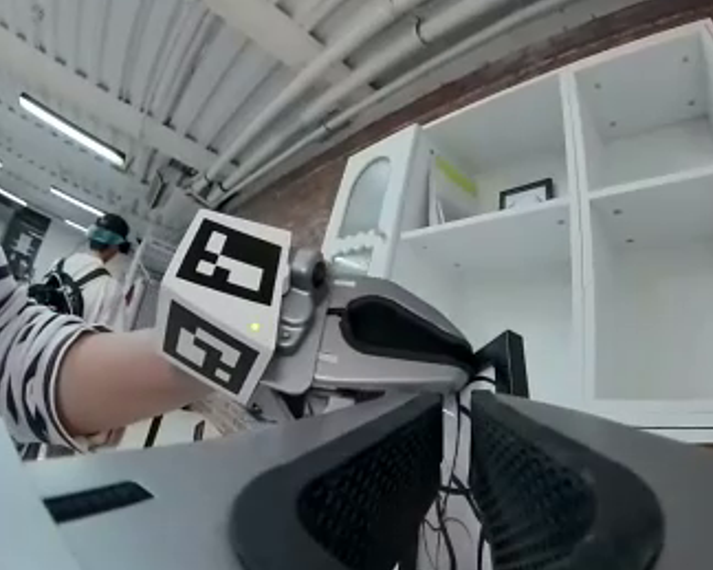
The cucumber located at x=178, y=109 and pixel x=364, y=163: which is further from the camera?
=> No cucumber visible.
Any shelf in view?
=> Yes.
